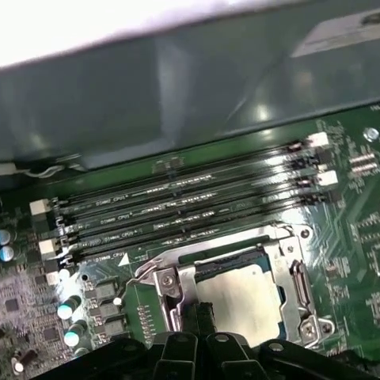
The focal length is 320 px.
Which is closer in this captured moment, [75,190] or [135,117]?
[135,117]

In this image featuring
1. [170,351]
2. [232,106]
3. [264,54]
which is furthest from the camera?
[232,106]

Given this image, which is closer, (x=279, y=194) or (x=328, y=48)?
(x=328, y=48)

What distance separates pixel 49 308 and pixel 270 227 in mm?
133

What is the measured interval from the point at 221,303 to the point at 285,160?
88mm

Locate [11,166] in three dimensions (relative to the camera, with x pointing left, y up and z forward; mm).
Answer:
(77, 10, 132)

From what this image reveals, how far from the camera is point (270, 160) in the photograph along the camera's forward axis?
0.180 meters

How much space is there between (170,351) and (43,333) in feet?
0.369

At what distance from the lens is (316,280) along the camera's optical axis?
18.4 cm

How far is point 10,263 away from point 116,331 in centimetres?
7.1

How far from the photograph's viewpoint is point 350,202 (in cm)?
18.6

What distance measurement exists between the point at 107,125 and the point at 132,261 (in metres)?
0.094

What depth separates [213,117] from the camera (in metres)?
0.126

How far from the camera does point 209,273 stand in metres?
0.172

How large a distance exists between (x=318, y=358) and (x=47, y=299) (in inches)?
5.57

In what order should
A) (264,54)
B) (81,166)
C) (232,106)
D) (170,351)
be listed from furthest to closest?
(81,166) → (232,106) → (170,351) → (264,54)

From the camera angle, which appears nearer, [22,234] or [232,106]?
[232,106]

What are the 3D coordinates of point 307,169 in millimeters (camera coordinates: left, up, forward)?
(-65, 12, 175)

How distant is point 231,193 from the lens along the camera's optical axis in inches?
7.05

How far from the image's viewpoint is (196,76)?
0.079m

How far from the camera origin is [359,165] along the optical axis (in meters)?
0.187

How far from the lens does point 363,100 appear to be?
17.2 cm

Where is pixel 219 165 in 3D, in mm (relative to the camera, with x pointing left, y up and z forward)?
(-17, 14, 179)
